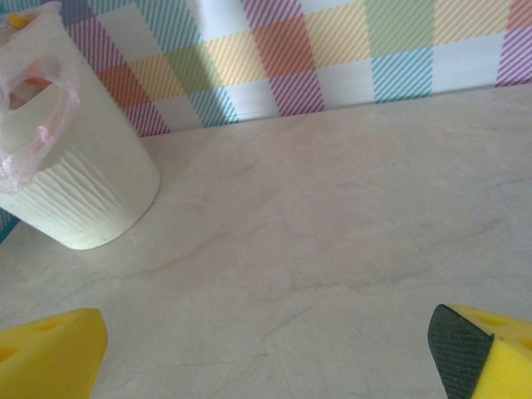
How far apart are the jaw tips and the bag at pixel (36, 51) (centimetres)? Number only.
43.4
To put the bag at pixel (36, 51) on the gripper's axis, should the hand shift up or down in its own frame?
up
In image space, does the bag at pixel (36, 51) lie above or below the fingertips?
above
